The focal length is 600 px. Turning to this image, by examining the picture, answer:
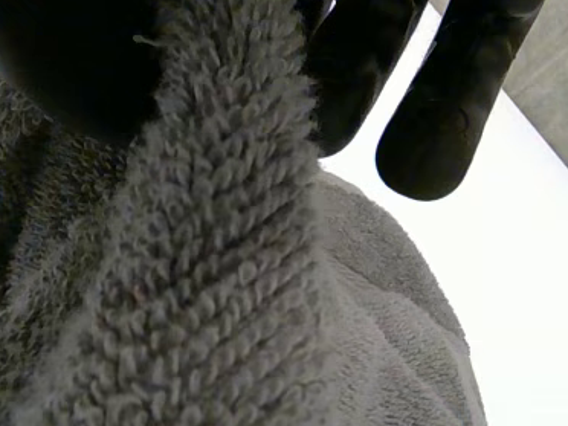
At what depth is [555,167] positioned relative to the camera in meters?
0.65

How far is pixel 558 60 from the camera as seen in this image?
2.172 feet

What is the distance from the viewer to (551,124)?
67.5cm

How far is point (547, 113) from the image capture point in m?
0.68

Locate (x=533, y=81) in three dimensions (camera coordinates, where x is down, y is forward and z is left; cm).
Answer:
(-14.5, 68.4, -27.4)

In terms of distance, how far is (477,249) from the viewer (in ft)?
1.50

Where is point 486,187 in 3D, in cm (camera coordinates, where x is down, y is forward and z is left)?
(-2.2, 52.9, -17.1)

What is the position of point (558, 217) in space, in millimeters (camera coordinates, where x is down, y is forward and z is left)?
(4, 574, -250)

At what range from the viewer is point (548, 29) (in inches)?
26.20

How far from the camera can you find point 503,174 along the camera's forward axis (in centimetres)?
56.4

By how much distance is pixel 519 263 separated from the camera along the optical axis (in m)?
0.48

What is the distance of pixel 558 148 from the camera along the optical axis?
2.212 feet
